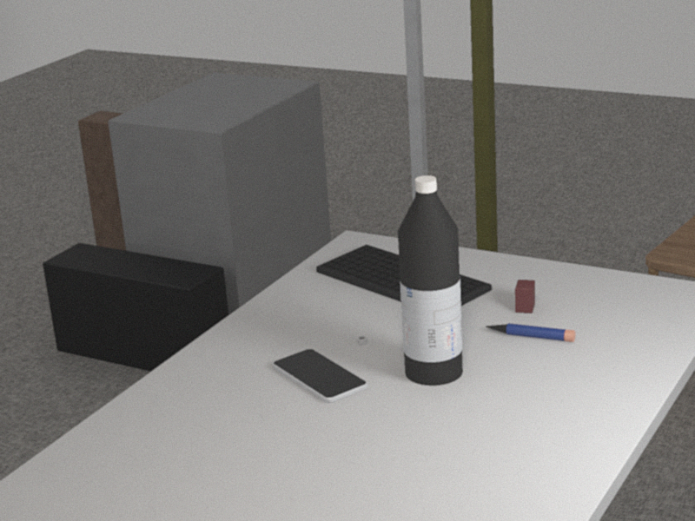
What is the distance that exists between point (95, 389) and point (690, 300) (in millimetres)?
2311

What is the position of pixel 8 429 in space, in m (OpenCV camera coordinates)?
(-0.989, 0.492, 3.835)

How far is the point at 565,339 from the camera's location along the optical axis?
2.056 meters

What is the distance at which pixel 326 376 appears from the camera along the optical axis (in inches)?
78.42

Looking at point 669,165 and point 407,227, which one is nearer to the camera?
point 407,227

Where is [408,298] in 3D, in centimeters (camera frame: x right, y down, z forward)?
(8.9, 5.5, 192.1)

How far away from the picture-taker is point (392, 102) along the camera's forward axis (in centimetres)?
669.3

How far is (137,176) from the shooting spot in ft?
13.599

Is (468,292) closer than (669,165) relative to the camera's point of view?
Yes

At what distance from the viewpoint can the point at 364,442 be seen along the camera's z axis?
1.824 m

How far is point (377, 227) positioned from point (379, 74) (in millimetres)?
2267

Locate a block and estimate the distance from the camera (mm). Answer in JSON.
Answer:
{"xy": [525, 296], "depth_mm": 2155}

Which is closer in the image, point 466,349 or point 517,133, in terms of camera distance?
point 466,349

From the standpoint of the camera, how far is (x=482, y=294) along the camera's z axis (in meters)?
2.240

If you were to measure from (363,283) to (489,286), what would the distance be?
219 millimetres

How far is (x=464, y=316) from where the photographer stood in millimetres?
2172

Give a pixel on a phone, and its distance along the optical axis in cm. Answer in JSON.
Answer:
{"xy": [320, 375], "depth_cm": 199.6}

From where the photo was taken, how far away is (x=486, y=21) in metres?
4.124

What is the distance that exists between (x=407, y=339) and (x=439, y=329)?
5.8 centimetres
